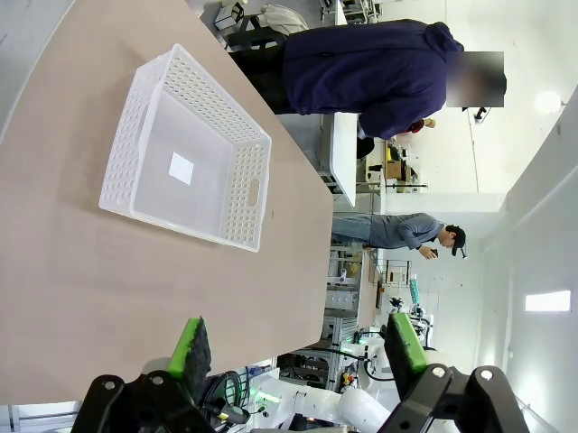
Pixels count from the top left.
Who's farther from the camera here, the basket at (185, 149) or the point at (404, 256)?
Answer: The point at (404, 256)
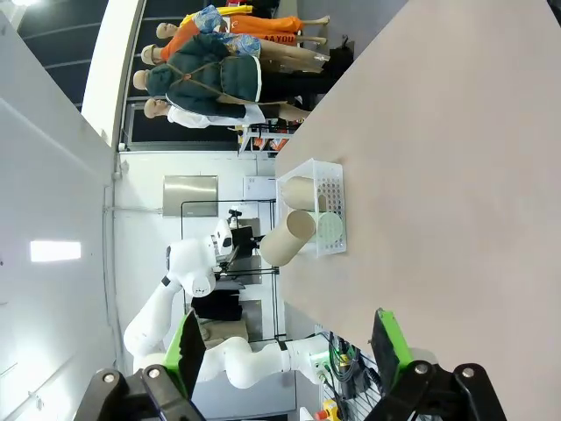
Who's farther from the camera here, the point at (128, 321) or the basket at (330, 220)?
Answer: The point at (128, 321)
